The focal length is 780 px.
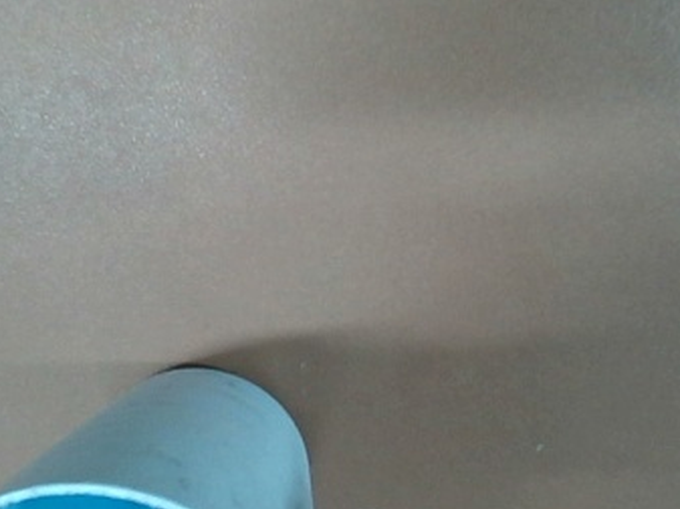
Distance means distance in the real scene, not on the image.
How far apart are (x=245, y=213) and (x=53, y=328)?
60 millimetres

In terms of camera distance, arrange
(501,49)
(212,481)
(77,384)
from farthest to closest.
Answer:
(77,384) > (501,49) > (212,481)

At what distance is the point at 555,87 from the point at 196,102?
8.4cm

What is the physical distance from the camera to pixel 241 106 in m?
0.187

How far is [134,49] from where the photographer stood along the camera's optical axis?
0.608 feet

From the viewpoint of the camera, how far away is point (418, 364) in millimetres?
198

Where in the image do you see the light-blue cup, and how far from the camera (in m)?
(206,471), 0.133 m

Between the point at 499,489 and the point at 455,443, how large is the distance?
0.059 ft

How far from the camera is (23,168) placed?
192mm

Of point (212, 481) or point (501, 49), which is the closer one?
point (212, 481)

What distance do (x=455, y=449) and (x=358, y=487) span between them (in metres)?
0.028

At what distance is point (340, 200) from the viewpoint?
191 mm

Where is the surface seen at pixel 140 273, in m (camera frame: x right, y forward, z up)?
(-0.051, 0.197, -0.005)

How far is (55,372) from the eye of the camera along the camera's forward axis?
20.3 centimetres

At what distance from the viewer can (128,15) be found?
0.603ft

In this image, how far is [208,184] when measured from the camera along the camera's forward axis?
0.191 meters

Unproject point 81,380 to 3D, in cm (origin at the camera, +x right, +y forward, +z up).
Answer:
(-6.8, 20.4, -3.3)

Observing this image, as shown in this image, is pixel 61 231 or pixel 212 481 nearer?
pixel 212 481
